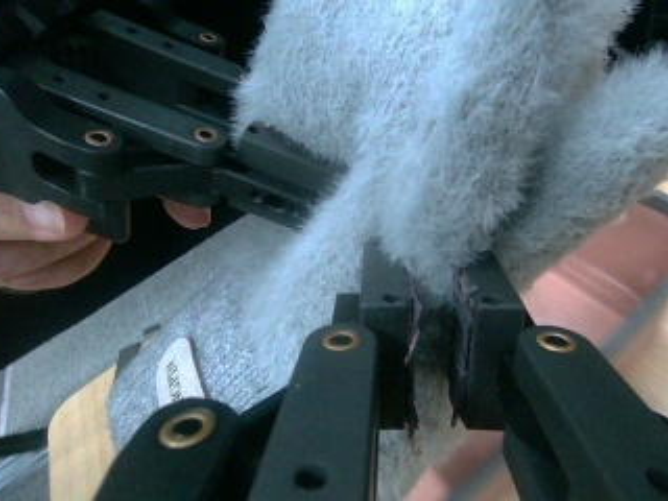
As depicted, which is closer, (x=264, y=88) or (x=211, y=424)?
(x=211, y=424)

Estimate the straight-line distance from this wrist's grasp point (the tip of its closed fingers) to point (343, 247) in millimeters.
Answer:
19

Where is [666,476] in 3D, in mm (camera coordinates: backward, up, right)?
(-41, -22, 33)

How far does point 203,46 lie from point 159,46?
0.69 inches

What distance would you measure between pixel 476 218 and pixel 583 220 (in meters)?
0.023

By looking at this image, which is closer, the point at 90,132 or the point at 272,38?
the point at 90,132

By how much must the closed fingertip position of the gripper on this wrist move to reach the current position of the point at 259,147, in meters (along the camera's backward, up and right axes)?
(-0.007, 0.033, -0.038)

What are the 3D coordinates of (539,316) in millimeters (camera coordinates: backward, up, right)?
(-305, -46, 144)

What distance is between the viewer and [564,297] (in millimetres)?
306

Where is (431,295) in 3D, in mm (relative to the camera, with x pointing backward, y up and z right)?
(-89, -9, 19)

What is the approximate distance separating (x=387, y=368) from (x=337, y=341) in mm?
13

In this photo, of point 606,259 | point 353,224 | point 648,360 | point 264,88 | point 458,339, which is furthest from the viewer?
point 606,259

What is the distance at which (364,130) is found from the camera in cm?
11.8

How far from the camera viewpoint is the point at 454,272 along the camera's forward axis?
8.8cm

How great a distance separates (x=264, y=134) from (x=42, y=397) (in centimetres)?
175.0

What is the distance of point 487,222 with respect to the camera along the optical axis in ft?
0.282

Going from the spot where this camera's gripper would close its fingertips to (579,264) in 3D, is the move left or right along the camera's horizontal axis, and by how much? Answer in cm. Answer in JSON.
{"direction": "right", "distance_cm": 16.0}

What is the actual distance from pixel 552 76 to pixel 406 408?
0.071 meters

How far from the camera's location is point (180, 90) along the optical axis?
0.142 m

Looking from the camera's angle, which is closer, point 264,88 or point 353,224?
point 353,224

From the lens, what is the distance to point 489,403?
78 millimetres

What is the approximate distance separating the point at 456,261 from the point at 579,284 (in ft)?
0.878

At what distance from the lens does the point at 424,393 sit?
94 mm

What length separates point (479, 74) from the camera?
0.300 feet

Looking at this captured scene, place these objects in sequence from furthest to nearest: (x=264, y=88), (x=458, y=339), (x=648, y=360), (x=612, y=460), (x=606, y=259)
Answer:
1. (x=606, y=259)
2. (x=648, y=360)
3. (x=264, y=88)
4. (x=458, y=339)
5. (x=612, y=460)

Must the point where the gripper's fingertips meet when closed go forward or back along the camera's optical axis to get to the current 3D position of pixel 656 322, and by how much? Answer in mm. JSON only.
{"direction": "forward", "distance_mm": 160}

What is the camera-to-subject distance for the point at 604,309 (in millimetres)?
289
